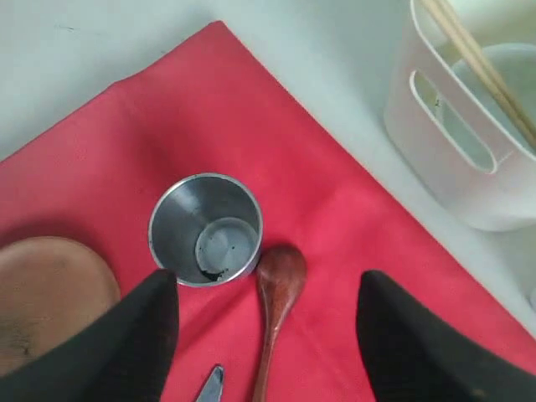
how much do we shift the wrist sideways to center the fingers on the pale green-white bowl at 511,68
I need it in inches. Count right as positive. Answer: 7.8
In the image seen by the wrist camera, must the arm shift upward or downward to aim at the pale green-white bowl at 511,68? Answer: up
Would the hand remain short of the pale green-white bowl at 511,68 following a 7 inches forward move along its axis? Yes or no? Answer: Yes.
